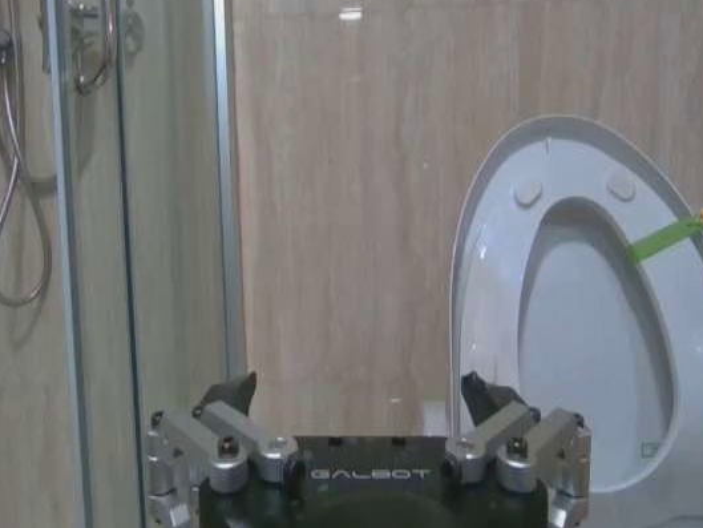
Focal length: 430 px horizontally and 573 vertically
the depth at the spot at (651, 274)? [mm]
Roughly 600 millimetres.

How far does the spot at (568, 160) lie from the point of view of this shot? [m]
The camera is 0.656 metres from the spot at (568, 160).

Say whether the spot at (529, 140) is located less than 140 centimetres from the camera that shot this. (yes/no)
yes

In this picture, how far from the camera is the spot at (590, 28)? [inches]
Close to 34.8 inches.

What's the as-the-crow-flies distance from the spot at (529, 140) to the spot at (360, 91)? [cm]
They're about 36.3 centimetres apart.

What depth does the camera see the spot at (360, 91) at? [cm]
Maybe 90.0 centimetres.

